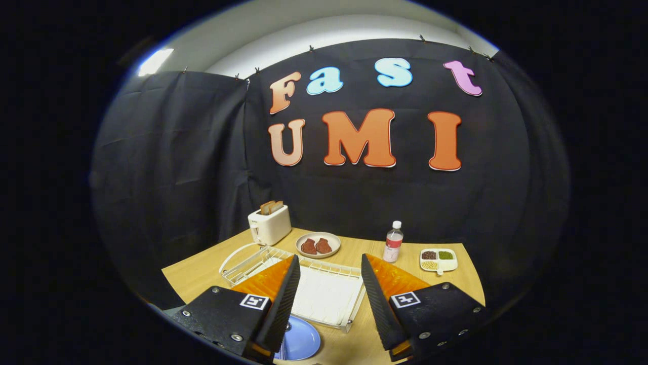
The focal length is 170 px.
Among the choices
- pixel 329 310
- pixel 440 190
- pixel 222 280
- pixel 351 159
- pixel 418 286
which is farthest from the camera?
pixel 351 159

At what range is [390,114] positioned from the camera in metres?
0.616

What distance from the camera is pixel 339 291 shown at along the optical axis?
0.397 meters

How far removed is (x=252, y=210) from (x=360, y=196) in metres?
0.799

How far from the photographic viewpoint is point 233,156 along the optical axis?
0.992m

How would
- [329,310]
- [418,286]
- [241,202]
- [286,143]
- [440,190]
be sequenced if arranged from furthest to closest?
[241,202] > [286,143] > [440,190] > [329,310] > [418,286]

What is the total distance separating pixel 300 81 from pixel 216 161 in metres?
0.775

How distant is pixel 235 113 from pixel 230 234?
3.230 feet

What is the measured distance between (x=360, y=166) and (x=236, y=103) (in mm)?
1025

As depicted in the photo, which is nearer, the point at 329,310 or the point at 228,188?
the point at 329,310

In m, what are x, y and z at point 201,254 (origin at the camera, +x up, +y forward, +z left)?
(-0.333, 0.517, 0.564)

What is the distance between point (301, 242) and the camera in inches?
27.58

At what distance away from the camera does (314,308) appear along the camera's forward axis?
1.075ft

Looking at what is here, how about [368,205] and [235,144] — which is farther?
[235,144]

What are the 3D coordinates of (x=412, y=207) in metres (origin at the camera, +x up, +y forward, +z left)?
(-0.091, 0.667, -0.373)

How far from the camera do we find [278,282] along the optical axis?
0.305 ft

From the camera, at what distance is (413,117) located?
57.6 centimetres

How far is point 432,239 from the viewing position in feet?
2.127

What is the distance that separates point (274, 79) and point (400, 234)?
1.249 m

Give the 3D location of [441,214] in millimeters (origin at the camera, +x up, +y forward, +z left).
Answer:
(-127, 611, -500)

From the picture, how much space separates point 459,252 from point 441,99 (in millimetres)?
766

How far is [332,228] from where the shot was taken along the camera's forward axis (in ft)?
2.905

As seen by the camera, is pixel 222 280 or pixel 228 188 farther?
pixel 228 188
